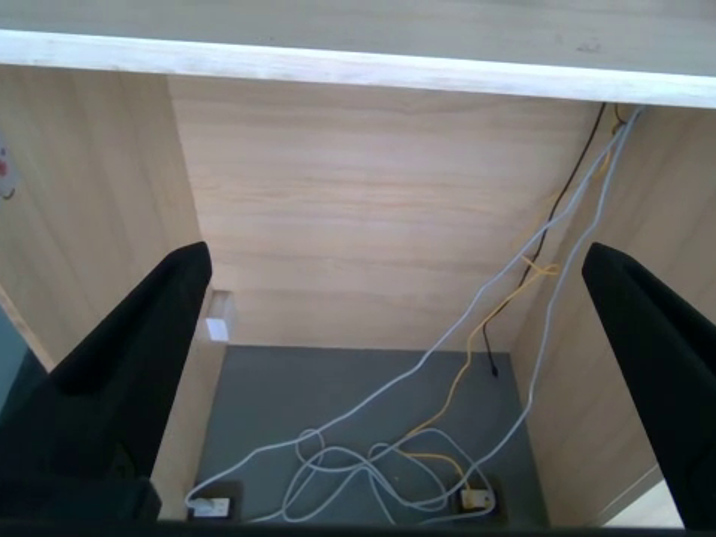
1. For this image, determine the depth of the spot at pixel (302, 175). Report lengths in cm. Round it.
90 centimetres
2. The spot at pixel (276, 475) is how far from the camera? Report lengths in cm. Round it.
104 centimetres
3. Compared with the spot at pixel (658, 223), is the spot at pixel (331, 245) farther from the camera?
Yes
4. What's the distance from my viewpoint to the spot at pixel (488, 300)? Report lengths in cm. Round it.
113 centimetres
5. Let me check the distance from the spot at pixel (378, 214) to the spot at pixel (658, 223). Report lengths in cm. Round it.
46 centimetres
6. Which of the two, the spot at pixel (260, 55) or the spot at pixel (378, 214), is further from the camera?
The spot at pixel (378, 214)
